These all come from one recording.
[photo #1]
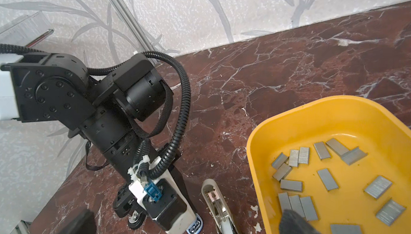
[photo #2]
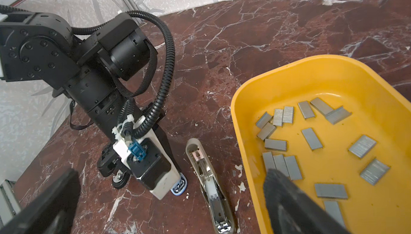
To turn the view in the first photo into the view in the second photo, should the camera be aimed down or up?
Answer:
down
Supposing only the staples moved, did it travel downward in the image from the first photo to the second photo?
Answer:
no
